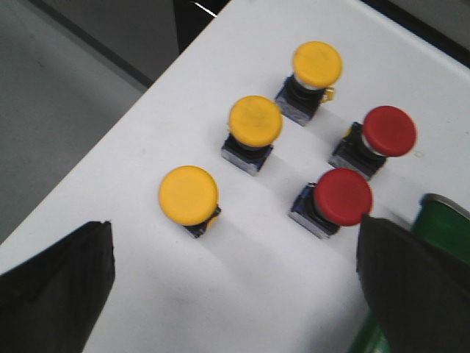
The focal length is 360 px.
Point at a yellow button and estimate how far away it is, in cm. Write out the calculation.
Position in the image: (188, 194)
Edges: (188, 165), (188, 225)
Size in the image = 225 − 165 = 60 px
Real size ≈ 3.8 cm
Depth = focal length × real size ÷ size in the image = 360 × 3.8 ÷ 60 = 22.8 cm
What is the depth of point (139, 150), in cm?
31.0
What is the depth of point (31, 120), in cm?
109.8
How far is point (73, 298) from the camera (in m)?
0.080
